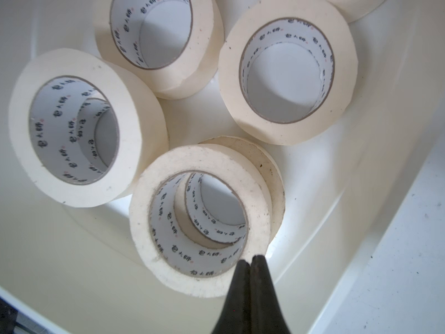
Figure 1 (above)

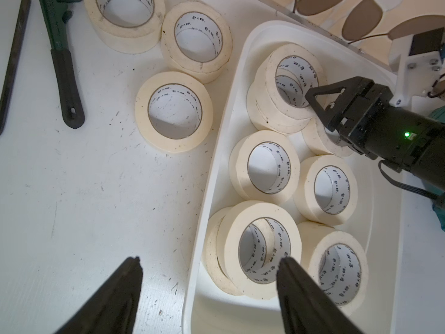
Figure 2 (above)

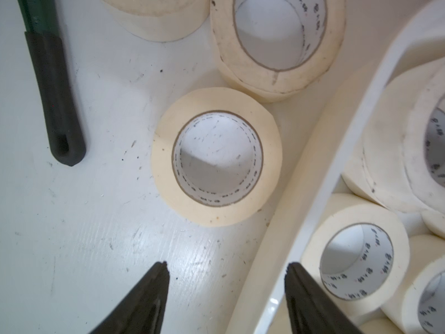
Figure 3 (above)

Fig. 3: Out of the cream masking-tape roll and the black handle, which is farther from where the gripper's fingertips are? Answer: the black handle
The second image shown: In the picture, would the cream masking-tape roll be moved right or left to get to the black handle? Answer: left
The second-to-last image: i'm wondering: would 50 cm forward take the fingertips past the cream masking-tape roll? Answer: yes
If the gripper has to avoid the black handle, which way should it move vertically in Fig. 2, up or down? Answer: down
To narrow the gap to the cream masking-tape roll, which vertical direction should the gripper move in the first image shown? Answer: up
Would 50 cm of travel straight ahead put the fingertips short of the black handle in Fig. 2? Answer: no
